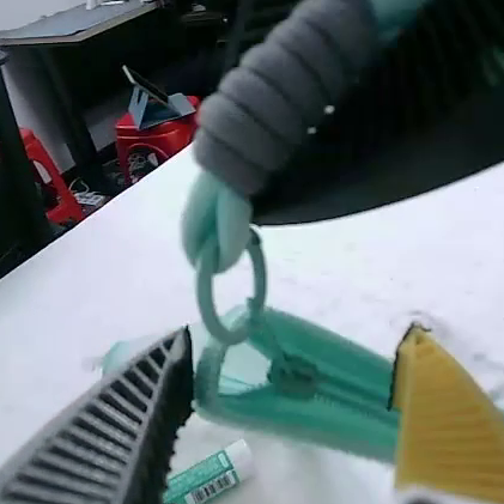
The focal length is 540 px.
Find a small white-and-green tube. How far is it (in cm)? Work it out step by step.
Location: (201, 486)
Edges: (192, 466), (212, 498)
Span in pixels = √((212 − 192)² + (498 − 466)²) = 38 px
True span ≈ 2.0 cm
Distance = focal length × true span ÷ span in pixels = 540 × 2.0 ÷ 38 = 28.4 cm
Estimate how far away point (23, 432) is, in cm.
37.2
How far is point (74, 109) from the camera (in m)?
2.043
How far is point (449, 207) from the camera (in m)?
0.470
